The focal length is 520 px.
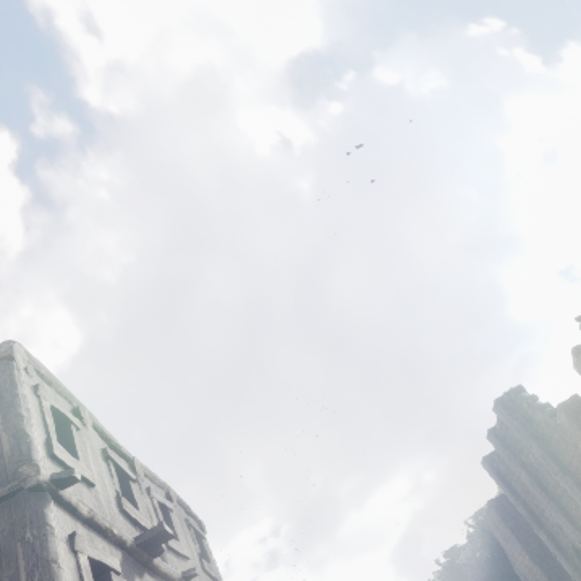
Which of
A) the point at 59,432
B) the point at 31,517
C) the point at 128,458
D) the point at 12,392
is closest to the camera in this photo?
the point at 31,517

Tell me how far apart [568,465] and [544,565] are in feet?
52.0

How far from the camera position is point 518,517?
4146 cm

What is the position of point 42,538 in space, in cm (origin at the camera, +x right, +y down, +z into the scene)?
(-285, 288, 588)

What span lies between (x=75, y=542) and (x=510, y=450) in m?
33.7

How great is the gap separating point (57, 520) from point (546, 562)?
4347cm

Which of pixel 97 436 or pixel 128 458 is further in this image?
pixel 128 458

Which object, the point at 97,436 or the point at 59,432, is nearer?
the point at 59,432

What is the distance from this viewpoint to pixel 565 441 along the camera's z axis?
2762cm

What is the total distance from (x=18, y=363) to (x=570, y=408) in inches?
1024

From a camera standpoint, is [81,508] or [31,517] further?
[81,508]

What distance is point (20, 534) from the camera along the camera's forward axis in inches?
235

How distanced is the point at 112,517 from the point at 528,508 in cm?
3596

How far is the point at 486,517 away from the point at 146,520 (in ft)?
141

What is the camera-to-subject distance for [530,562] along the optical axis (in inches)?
1566

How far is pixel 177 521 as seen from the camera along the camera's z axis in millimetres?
12465

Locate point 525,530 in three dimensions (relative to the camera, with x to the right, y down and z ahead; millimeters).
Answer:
(18628, 19224, 40727)

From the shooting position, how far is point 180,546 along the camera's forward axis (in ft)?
37.2

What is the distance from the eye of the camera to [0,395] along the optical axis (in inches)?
295

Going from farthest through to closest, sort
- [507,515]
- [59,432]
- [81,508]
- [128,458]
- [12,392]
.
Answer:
[507,515]
[128,458]
[59,432]
[12,392]
[81,508]

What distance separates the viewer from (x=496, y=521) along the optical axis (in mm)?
42965

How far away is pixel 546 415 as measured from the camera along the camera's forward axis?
92.7 ft

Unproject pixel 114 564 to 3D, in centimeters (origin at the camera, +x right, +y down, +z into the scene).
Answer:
(-249, 390, 721)
